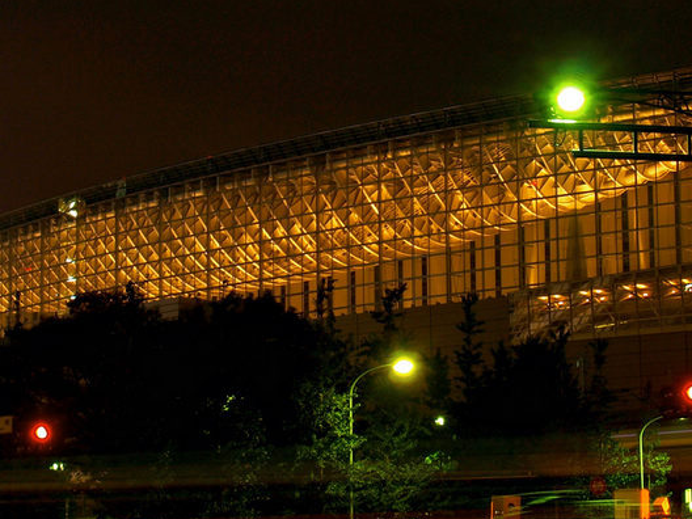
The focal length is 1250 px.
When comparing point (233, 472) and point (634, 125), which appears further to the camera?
point (233, 472)

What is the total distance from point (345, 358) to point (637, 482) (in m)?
14.6

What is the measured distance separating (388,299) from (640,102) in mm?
49200

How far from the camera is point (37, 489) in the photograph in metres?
54.8

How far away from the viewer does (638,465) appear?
183ft

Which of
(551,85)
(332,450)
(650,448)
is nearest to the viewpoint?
(551,85)

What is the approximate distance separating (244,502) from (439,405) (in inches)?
612

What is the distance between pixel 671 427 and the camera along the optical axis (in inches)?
2494

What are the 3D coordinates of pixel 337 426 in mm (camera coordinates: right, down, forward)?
(-341, 6692, 49870)

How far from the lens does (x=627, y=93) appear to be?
69.3ft

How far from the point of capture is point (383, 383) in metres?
59.5

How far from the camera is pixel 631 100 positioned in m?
21.2

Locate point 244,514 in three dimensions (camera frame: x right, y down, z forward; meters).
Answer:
(-4.11, 10.31, 50.26)

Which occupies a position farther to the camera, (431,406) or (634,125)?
(431,406)

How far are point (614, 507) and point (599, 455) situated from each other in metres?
2.91

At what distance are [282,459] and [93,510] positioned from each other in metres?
8.07

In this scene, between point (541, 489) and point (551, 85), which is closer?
point (551, 85)

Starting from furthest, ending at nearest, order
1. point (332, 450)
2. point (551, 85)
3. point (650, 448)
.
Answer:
1. point (650, 448)
2. point (332, 450)
3. point (551, 85)

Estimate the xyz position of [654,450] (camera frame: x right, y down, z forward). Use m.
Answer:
(14.98, 9.25, 60.11)

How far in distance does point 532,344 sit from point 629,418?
16.1 metres

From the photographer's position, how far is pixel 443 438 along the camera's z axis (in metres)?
57.2

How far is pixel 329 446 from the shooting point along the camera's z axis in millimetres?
50054

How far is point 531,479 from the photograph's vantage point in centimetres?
5544
